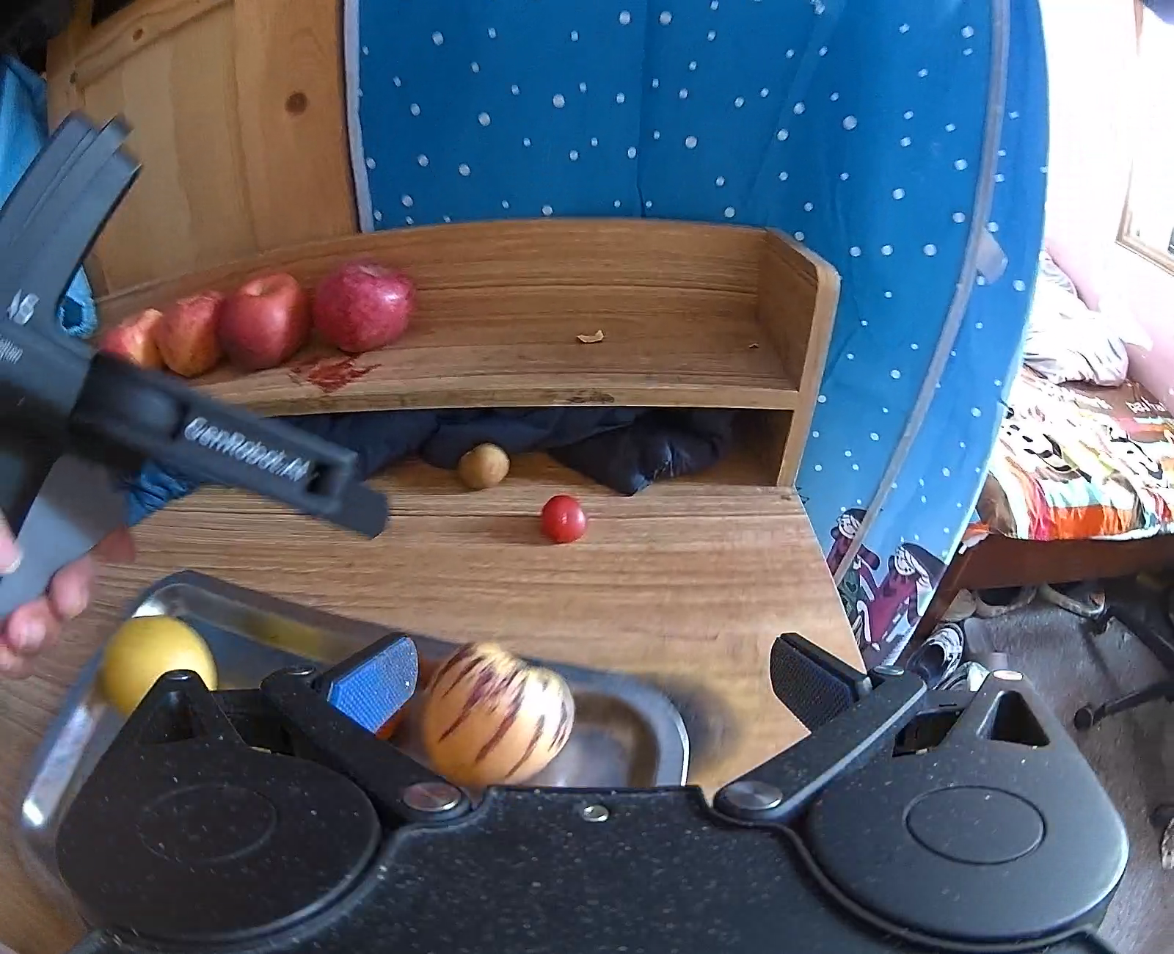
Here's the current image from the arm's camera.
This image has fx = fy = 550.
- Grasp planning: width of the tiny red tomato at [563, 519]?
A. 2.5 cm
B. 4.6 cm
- A
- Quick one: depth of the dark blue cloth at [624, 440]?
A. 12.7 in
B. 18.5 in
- A
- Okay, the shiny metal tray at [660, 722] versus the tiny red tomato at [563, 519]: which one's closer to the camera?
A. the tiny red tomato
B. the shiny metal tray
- B
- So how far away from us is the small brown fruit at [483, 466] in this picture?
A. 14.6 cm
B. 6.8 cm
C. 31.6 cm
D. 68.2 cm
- C
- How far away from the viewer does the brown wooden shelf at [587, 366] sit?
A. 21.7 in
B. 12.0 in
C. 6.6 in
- B
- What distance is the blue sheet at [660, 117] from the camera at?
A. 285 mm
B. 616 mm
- A
